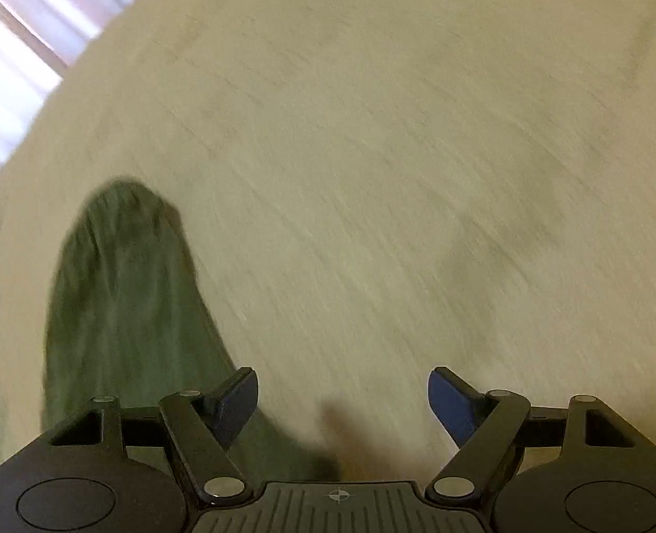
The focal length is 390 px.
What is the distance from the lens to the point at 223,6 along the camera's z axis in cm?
51.9

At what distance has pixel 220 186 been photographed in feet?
1.021

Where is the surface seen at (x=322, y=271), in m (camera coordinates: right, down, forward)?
(-0.003, 0.003, 0.233)

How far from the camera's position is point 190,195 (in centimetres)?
32.6

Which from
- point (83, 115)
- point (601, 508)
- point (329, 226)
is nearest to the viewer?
point (601, 508)

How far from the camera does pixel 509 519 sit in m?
0.047

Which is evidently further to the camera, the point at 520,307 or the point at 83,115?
the point at 83,115

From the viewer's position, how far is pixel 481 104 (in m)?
0.236

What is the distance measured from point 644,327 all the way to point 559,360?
4.8 cm

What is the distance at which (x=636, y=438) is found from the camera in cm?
6.1

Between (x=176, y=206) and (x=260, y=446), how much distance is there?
0.723 feet

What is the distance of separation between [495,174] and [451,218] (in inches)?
1.53

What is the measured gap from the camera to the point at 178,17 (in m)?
0.598

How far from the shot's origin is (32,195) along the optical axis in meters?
0.587

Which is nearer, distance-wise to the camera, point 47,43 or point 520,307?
point 520,307

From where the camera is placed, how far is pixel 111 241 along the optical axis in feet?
1.037

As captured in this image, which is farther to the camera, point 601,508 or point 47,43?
point 47,43

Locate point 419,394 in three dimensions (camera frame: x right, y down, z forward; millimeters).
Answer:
(44, 62, 181)

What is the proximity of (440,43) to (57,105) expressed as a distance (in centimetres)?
98.1

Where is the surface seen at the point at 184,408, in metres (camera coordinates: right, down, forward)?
(-0.036, 0.035, 0.090)

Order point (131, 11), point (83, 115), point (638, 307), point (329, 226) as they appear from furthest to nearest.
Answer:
point (131, 11) → point (83, 115) → point (329, 226) → point (638, 307)

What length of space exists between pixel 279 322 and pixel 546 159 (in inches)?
7.31

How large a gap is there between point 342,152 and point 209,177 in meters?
0.125
